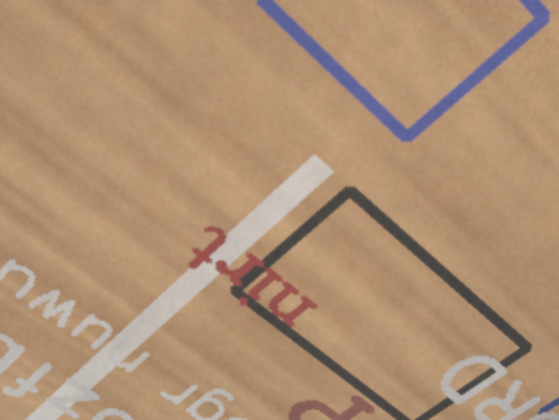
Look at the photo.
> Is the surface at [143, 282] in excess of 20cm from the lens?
no
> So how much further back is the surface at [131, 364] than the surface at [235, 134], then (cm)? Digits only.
2.3
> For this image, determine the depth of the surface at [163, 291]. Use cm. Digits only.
12.3
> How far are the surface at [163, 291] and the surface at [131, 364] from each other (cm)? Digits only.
1.7
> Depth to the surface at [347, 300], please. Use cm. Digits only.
12.4
